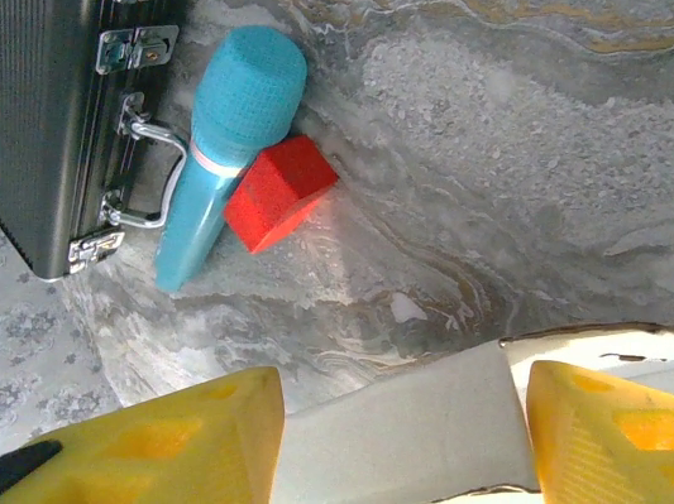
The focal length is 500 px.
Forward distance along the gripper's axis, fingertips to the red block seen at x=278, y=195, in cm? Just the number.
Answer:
14.3
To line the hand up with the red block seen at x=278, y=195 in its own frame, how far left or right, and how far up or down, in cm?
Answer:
5.8 left, 2.5 down
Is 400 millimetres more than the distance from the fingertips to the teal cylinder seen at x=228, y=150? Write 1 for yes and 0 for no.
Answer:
1
